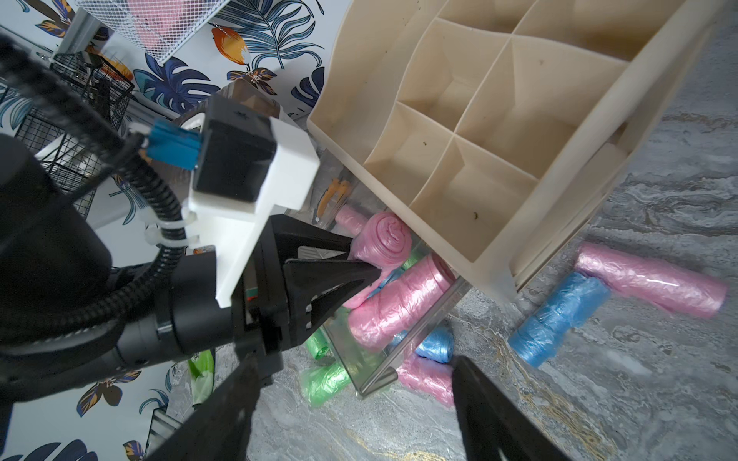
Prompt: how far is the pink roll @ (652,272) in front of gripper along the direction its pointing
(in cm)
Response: around 15.1 centimetres

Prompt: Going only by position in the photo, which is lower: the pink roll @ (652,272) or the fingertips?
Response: the fingertips

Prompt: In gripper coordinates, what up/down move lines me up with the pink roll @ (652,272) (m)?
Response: 0.067 metres down

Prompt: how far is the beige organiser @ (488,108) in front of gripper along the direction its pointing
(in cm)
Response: around 10.7 centimetres

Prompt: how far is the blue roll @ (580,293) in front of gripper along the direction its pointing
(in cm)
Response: around 15.7 centimetres

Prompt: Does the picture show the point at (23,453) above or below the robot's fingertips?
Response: below

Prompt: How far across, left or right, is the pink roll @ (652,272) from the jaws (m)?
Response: 0.292 metres to the right

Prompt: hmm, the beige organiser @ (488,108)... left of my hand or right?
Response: right

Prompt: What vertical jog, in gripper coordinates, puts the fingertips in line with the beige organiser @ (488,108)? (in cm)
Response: 7.8 centimetres up

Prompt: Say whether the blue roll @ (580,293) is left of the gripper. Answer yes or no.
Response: no

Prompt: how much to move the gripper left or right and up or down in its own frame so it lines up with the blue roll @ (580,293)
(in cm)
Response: 23.8 centimetres to the right, 9.7 centimetres down

